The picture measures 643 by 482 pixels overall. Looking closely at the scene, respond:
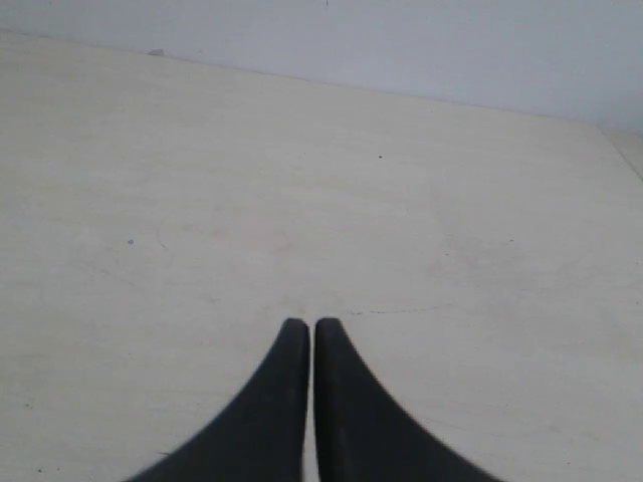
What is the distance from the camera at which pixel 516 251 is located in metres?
0.415

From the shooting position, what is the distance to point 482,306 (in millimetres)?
356

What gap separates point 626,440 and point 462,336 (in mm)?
105

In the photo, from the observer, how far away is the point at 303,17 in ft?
1.953

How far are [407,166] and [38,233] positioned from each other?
0.329 m

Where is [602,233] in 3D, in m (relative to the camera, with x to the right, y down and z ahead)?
(0.256, 0.015, 0.454)

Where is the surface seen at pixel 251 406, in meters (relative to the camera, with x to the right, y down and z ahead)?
(-0.011, 0.030, 0.078)

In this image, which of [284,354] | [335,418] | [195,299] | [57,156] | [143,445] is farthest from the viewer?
[57,156]

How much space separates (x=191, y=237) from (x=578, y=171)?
1.387 feet

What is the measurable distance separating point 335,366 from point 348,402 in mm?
12

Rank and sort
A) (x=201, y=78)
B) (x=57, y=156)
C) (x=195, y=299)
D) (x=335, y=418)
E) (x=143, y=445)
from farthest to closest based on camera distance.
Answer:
1. (x=201, y=78)
2. (x=57, y=156)
3. (x=195, y=299)
4. (x=143, y=445)
5. (x=335, y=418)

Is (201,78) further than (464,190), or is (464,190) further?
(201,78)

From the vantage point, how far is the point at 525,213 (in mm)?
463

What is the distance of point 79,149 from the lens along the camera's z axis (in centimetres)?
44.2

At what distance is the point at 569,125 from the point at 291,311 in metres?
0.501

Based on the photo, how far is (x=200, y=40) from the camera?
620mm

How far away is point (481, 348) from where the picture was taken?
12.82 inches

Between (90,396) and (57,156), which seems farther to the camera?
(57,156)

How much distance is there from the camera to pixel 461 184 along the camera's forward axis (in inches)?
19.20

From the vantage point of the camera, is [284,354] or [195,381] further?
[195,381]

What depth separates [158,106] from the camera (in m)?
0.526

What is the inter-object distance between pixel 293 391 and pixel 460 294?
302 millimetres

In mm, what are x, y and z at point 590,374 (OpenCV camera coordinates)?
(174, 101, 322)
